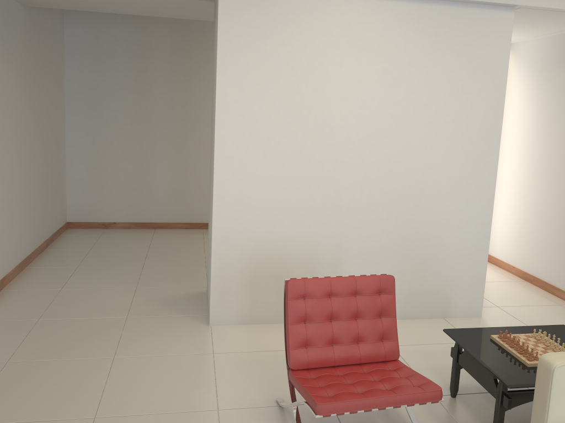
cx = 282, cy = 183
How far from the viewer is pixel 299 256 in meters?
4.11

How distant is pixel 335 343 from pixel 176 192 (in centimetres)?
485

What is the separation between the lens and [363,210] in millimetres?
4156

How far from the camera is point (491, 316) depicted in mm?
4542

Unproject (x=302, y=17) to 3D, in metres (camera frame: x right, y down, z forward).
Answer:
(0.15, -1.30, 3.83)

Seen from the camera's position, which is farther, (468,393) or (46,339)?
(46,339)

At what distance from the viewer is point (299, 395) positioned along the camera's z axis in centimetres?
311

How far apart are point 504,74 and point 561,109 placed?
55.6 inches

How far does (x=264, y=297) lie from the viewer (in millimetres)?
4112

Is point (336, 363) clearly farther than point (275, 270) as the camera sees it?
No

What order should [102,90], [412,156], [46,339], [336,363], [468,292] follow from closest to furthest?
[336,363], [46,339], [412,156], [468,292], [102,90]

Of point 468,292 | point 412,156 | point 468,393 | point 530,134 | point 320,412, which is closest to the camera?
point 320,412

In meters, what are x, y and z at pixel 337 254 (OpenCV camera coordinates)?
(0.47, 0.61, 4.17)

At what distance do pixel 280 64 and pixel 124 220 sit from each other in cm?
431

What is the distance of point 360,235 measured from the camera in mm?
4185

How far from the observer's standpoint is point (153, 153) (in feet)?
23.4

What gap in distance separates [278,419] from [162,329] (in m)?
1.47

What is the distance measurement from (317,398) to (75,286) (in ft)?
10.7

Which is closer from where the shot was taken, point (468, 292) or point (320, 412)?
point (320, 412)

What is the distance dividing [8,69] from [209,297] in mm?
2954

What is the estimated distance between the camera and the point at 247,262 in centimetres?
404

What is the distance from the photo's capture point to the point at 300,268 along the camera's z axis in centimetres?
413

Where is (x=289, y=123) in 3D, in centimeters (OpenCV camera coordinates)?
(6, -48, 394)
